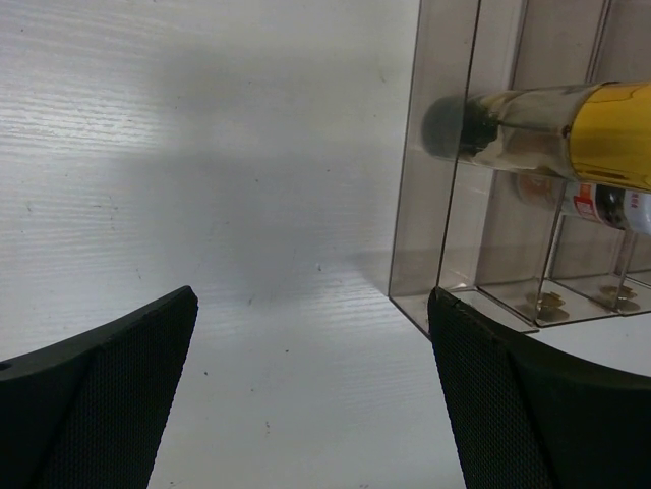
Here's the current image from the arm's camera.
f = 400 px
How much distance separates the camera from the surface at (312, 276)?
A: 585 millimetres
B: 270 millimetres
B: 270 millimetres
Depth reading at the surface at (82, 195)?
A: 211 millimetres
B: 133 millimetres
C: 336 millimetres
A: 211 millimetres
Of the surface at (327, 147) and the surface at (166, 91), which is a longer way from the camera?
A: the surface at (166, 91)
B: the surface at (327, 147)
B: the surface at (327, 147)
Which is nearer in depth, the surface at (619, 225) or the surface at (399, 352)?
A: the surface at (619, 225)
B: the surface at (399, 352)
A: the surface at (619, 225)
